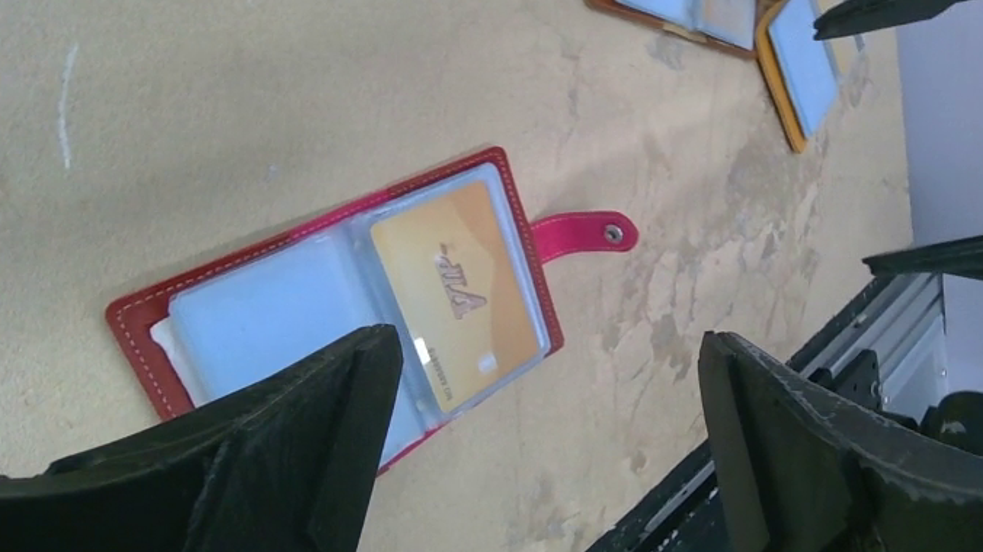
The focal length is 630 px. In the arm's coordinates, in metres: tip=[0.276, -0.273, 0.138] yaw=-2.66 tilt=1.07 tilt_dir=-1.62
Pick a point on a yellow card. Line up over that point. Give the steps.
Yellow card: at (441, 243)
Going straight down, the gripper lands at: (350, 307)
Error right in the image ≈ 0.036 m
Error up in the image ≈ 0.024 m
Image right, in the arm's axes = (cos(yaw), sin(yaw)) = (cos(-2.66), sin(-2.66)) = (-0.886, -0.463)
Image up, in the arm's axes = (-sin(yaw), cos(yaw)) = (0.463, -0.886)
Move = error right × image right + error up × image up = 0.036 × (-0.886, -0.463) + 0.024 × (0.463, -0.886) = (-0.021, -0.038) m
New position = tip + move = (0.276, -0.273) + (-0.021, -0.038) = (0.255, -0.311) m
Distance to move = √((-0.021)² + (-0.038)²) = 0.043 m
Lined up already (within 0.02 m)? 0.043 ≥ 0.02, so no
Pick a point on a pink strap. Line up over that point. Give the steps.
Pink strap: at (591, 231)
Going straight down, the gripper lands at: (350, 307)
Error right in the image ≈ 0.110 m
Error up in the image ≈ 0.031 m
Image right, in the arm's axes = (cos(yaw), sin(yaw)) = (cos(-2.66), sin(-2.66)) = (-0.886, -0.463)
Image up, in the arm's axes = (-sin(yaw), cos(yaw)) = (0.463, -0.886)
Move = error right × image right + error up × image up = 0.110 × (-0.886, -0.463) + 0.031 × (0.463, -0.886) = (-0.083, -0.078) m
New position = tip + move = (0.276, -0.273) + (-0.083, -0.078) = (0.193, -0.351) m
Distance to move = √((-0.083)² + (-0.078)²) = 0.114 m
Lined up already (within 0.02 m)? 0.114 ≥ 0.02, so no
